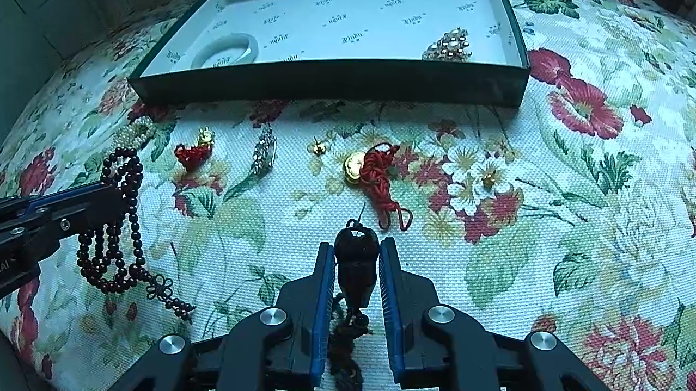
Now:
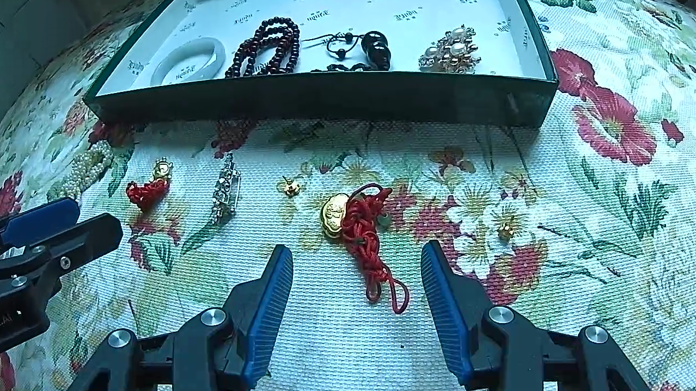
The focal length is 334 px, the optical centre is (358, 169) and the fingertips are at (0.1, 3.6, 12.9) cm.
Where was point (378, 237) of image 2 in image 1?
[389, 182]
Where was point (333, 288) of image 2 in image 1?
[353, 220]
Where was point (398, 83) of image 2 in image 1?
[402, 69]
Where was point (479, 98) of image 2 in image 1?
[468, 81]
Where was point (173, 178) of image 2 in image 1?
[215, 143]
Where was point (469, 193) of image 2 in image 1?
[460, 153]
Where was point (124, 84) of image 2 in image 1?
[165, 69]
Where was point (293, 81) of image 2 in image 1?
[318, 66]
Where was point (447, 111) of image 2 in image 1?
[443, 92]
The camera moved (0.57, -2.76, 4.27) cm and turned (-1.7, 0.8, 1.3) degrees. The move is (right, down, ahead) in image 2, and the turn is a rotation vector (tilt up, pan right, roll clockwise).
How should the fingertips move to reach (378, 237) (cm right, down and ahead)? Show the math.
Same point in image 1: (389, 182)
Lens distortion: small
Without the rotation = (389, 182) rotated by (1.7, -0.8, -1.3) degrees = (384, 171)
Parallax in y = 171 - 237 = -66 px
Pixels from centre = 171 - 169 = 2 px
Depth = (focal length * move down - pixels from centre * move ahead) / parallax = (334 * (-2.76) - 2 * 4.27) / (-66) = (-921.84 - 8.54) / (-66) = -930.38 / (-66) = 14.1 cm
Right of the camera = (x - centre x) * depth / focal length = (378 - 358) * 14.1 / 334 = 0.8 cm
Down from the camera = (y - centre y) * depth / focal length = (237 - 169) * 14.1 / 334 = 2.9 cm
Offset = (right, down, depth) - fingertips = (0.8, 2.9, 14.1) - (0.1, 3.6, 12.9) = (0.7, -0.7, 1.2) cm
Would the fingertips close on that exact spot? maybe
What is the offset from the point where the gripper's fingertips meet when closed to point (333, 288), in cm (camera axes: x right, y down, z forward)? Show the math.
Same point in image 1: (353, 220)
Lens distortion: small
Without the rotation = (353, 220) rotated by (1.7, -0.8, -1.3) degrees = (349, 210)
Parallax in y = 210 - 288 = -78 px
Pixels from centre = 210 - 169 = 41 px
Depth = (focal length * move down - pixels from centre * move ahead) / parallax = (334 * (-2.76) - 41 * 4.27) / (-78) = (-921.84 - 175.07) / (-78) = -1096.91 / (-78) = 14.1 cm
Right of the camera ~ -1.1 cm
Down from the camera ~ 5.3 cm
Offset = (right, down, depth) - fingertips = (-1.1, 5.3, 14.1) - (0.1, 3.6, 12.9) = (-1.2, 1.7, 1.2) cm
Would the fingertips close on that exact spot? no
